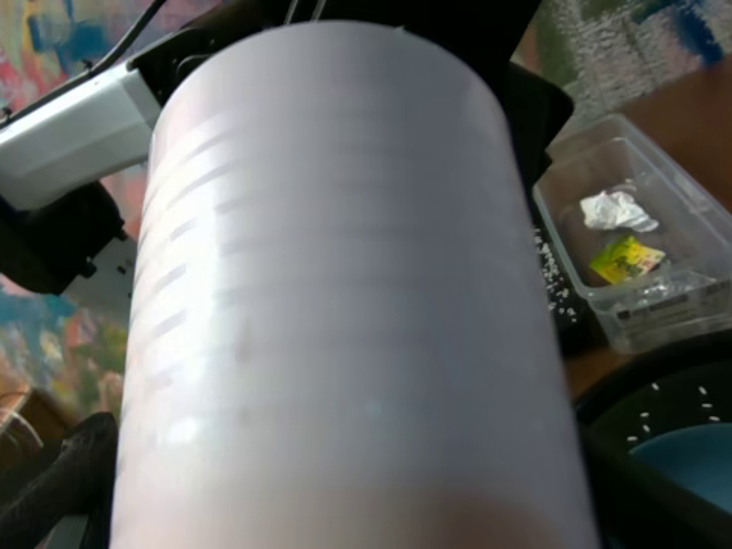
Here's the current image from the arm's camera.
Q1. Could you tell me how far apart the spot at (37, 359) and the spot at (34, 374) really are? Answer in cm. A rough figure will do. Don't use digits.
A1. seven centimetres

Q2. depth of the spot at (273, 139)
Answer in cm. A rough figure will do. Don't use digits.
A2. seven centimetres

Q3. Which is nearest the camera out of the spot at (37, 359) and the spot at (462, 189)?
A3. the spot at (462, 189)

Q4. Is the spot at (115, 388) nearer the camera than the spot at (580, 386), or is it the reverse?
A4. the spot at (580, 386)

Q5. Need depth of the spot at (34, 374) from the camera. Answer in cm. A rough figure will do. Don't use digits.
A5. one hundred thirty-seven centimetres

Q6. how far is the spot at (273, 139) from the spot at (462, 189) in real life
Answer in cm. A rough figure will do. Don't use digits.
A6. three centimetres

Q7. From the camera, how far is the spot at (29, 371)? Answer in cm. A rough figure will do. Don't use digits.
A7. one hundred thirty-six centimetres

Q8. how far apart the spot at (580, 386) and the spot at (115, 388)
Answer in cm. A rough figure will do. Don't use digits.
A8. one hundred thirty centimetres

